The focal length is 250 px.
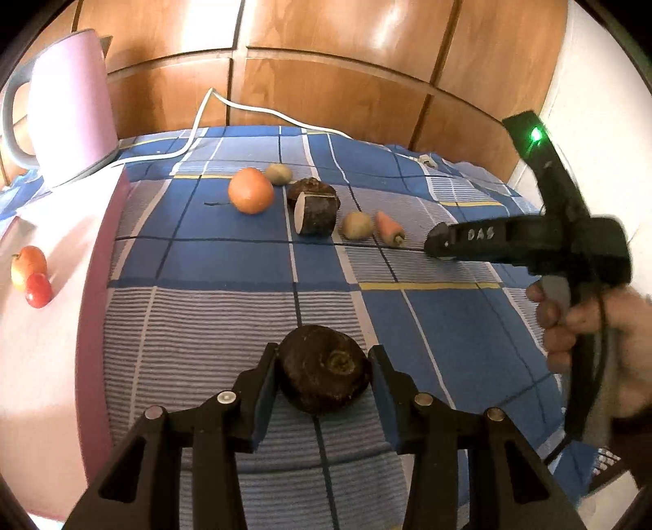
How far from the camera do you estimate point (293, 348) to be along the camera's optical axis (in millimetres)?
105

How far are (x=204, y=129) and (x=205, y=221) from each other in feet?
0.941

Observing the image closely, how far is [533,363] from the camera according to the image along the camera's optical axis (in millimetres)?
152

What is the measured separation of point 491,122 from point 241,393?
727 mm

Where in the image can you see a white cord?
(261, 109)

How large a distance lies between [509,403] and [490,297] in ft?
0.356

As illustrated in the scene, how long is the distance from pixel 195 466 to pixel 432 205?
0.349 meters

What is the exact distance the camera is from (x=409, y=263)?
0.208 meters

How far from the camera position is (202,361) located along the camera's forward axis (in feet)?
0.379

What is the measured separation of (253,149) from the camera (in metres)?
0.313

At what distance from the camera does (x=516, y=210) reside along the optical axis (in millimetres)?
430

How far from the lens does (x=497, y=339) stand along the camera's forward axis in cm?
16.6

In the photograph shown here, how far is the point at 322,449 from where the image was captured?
97 millimetres

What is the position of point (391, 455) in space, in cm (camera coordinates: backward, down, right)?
(-9.9, 8.4, 3.3)

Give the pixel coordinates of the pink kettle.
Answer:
(69, 106)

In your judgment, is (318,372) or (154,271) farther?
(154,271)

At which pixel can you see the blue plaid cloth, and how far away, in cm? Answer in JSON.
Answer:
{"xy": [228, 253], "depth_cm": 17.3}

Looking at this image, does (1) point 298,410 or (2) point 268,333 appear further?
(2) point 268,333

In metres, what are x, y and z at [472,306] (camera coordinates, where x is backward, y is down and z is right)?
(-0.188, 0.019, 0.128)

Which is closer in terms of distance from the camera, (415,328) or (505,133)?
(415,328)

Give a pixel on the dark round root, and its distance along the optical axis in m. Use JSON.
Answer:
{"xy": [324, 377], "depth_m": 0.097}
